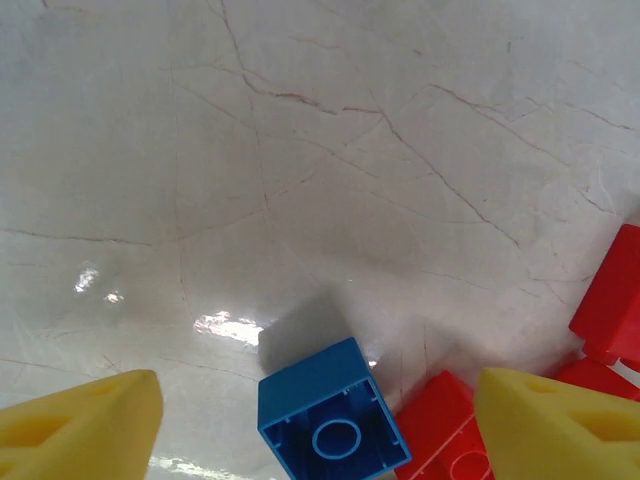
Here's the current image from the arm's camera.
Between the red lego at (605, 320) and the blue lego at (325, 420), which would max() with key set to pixel x return, the blue lego at (325, 420) or the red lego at (605, 320)?
A: the blue lego B: the red lego
Answer: B
If the blue lego at (325, 420) shifted slightly left in the frame, would the horizontal distance between the blue lego at (325, 420) and the red lego at (605, 320) shrink?
A: no B: yes
Answer: A
